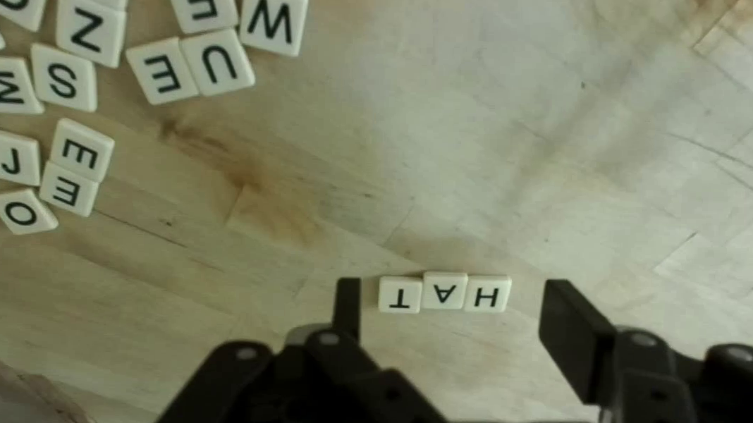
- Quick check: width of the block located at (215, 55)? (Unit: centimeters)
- Around 1.9 cm, I'd say.
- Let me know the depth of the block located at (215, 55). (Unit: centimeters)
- The block located at (215, 55) sits about 16.5 cm away.
